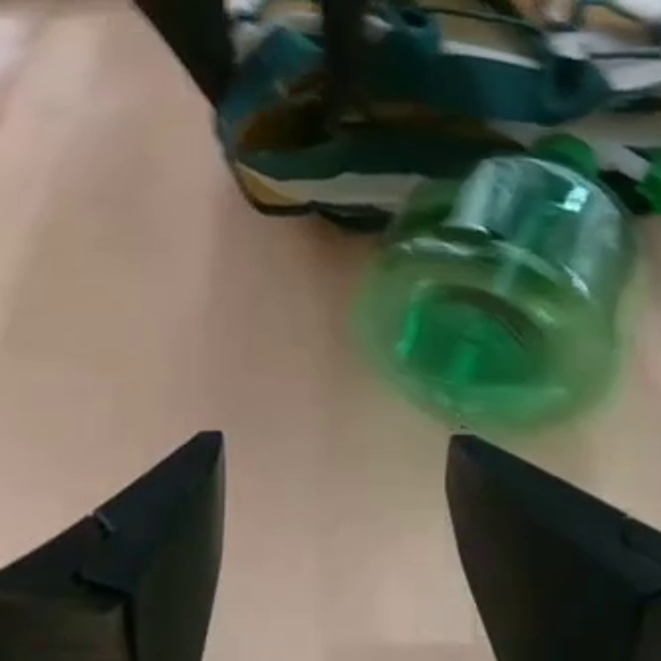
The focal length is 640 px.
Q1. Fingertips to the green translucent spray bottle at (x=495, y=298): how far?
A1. 0.101 metres

